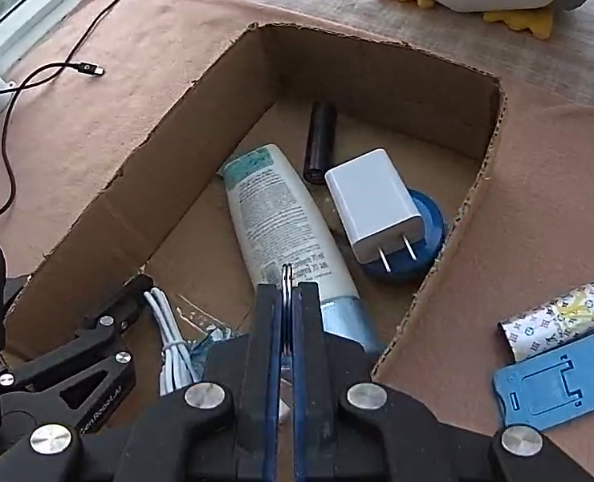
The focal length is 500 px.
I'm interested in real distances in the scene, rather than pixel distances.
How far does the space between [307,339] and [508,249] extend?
188mm

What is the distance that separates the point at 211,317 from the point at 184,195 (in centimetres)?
8.2

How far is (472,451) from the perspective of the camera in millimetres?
74

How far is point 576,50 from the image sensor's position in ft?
1.008

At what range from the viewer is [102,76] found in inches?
16.13

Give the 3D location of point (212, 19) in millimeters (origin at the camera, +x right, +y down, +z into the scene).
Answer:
(-76, -197, 410)

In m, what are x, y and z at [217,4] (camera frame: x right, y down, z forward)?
(-0.074, -0.218, 0.419)

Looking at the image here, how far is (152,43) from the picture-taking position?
0.416 m

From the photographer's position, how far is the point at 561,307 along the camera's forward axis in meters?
0.222

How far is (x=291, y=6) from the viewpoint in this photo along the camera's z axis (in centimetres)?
39.9

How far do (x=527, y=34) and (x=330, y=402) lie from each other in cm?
34.4

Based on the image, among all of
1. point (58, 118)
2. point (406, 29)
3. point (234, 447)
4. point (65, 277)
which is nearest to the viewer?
point (234, 447)

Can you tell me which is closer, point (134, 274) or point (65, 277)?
point (65, 277)

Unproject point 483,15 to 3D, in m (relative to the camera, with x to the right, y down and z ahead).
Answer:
(0.148, -0.171, 0.339)

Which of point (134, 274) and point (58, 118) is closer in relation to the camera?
point (134, 274)

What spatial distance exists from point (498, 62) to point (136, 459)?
0.341 m

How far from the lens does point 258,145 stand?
1.047 ft

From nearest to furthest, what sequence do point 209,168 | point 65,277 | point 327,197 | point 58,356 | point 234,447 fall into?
point 234,447 < point 58,356 < point 65,277 < point 327,197 < point 209,168

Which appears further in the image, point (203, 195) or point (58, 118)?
point (58, 118)

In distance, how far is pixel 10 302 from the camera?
23.8 cm

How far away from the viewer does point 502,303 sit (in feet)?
0.790

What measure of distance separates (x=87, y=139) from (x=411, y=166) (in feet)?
0.839

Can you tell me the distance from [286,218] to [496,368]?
0.132 m
